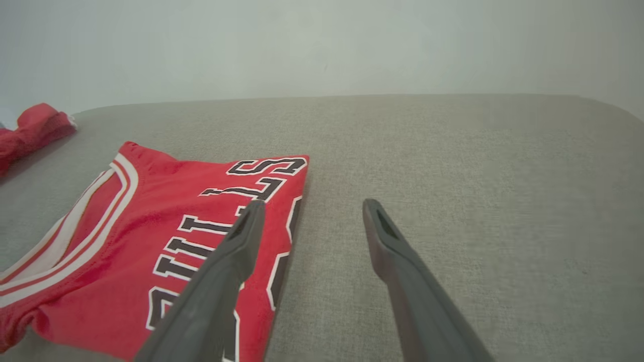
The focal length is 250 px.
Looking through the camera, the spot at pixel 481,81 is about 0.475 meters away.
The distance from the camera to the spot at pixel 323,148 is 0.272 meters.
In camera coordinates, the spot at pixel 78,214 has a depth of 0.202 meters.
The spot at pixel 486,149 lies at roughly 0.247 meters from the camera.
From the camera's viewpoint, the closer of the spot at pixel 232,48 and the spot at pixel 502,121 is the spot at pixel 502,121.
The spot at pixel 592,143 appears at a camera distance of 0.248 meters.
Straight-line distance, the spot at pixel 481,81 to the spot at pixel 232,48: 0.515 meters.
